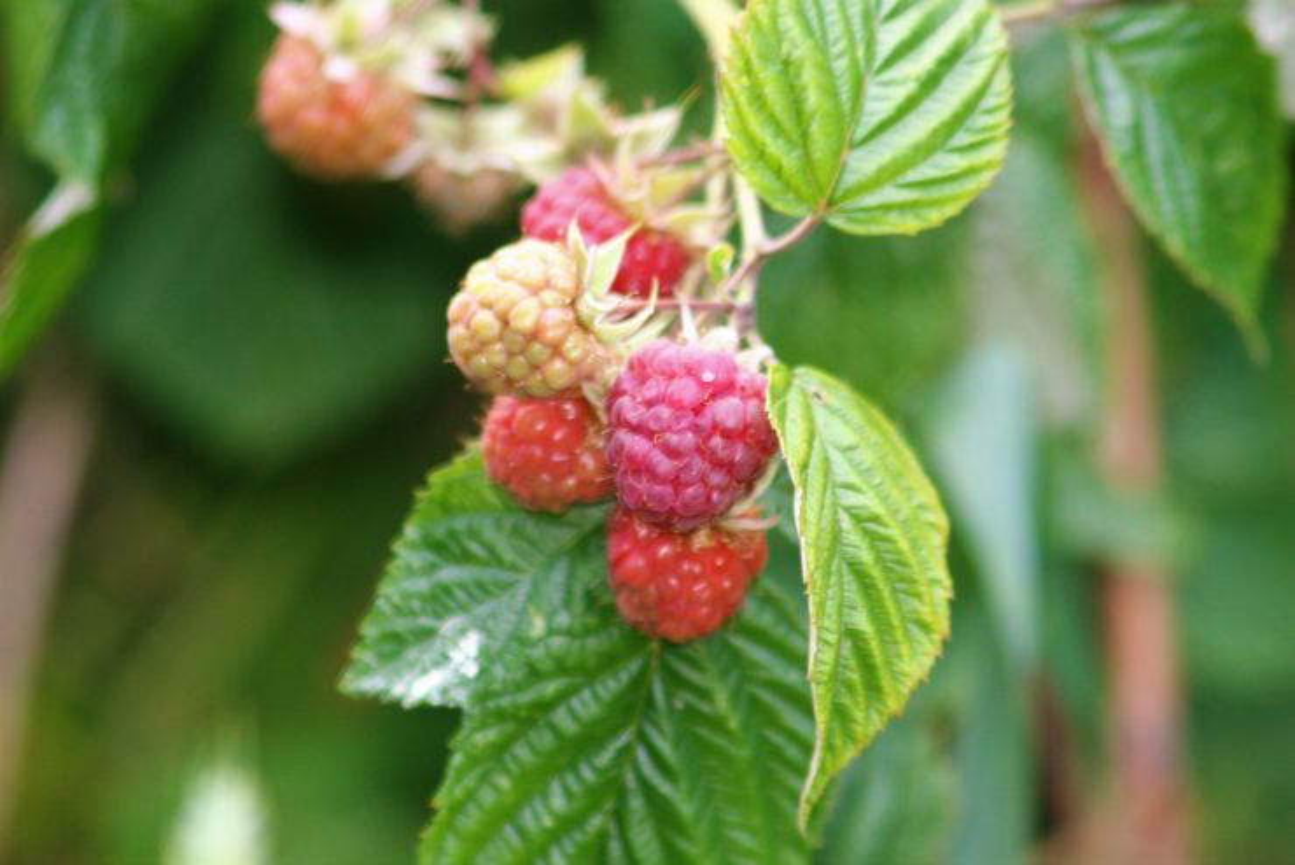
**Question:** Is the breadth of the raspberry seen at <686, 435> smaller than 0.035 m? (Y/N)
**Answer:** Y

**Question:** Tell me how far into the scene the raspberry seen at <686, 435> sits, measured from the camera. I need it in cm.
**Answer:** 21.6 cm

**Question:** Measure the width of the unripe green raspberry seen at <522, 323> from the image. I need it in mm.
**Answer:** 14 mm

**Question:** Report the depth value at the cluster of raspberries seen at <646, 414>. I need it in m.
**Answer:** 0.218 m

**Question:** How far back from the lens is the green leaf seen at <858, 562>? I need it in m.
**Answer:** 0.219 m

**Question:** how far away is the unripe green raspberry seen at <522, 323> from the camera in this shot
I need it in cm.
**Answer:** 21.6 cm

